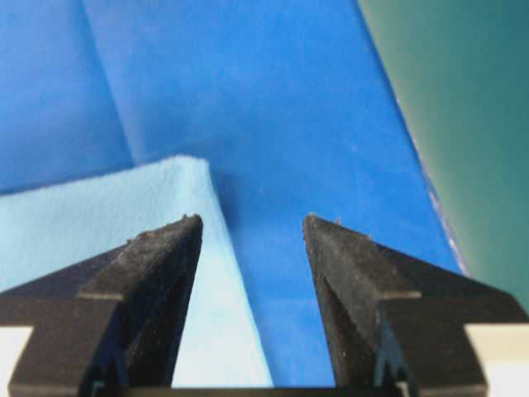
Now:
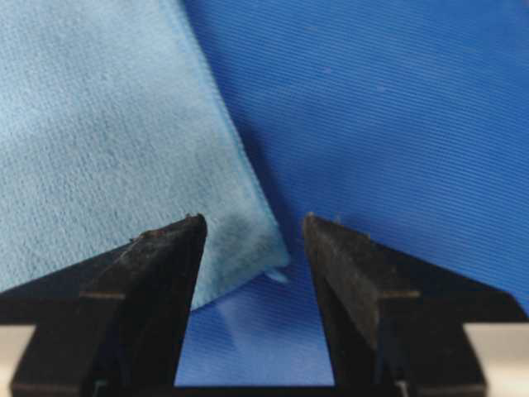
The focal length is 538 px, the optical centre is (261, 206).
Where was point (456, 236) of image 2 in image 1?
out of view
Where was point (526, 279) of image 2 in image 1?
out of view
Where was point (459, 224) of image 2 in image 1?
out of view
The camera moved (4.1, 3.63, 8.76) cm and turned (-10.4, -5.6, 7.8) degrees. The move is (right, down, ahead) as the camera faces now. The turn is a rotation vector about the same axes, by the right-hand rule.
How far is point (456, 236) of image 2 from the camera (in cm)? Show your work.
Same point in image 1: out of view, so can't triangulate
Estimated depth ≈ 19.9 cm
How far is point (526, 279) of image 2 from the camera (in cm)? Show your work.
Same point in image 1: out of view, so can't triangulate
Estimated depth ≈ 19.6 cm
